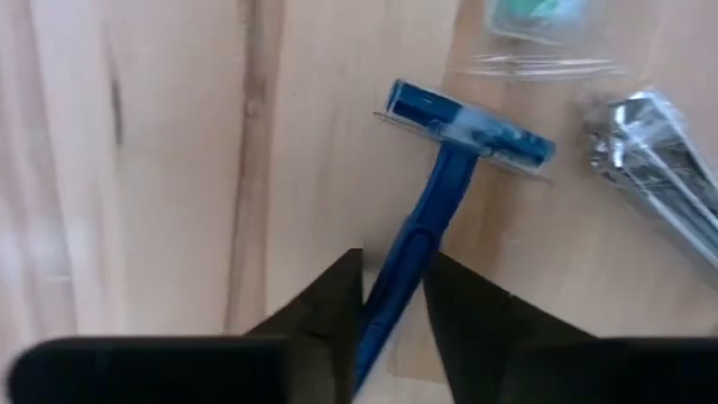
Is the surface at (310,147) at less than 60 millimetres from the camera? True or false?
False.
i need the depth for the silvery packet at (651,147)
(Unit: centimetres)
It's 8.1 centimetres away.
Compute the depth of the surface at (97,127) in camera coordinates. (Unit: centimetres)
I'd say 9.7 centimetres.
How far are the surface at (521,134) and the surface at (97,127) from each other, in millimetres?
approx 109 millimetres
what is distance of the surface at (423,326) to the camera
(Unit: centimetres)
It's 10.3 centimetres away.
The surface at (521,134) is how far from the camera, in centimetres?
8.1 centimetres or so.
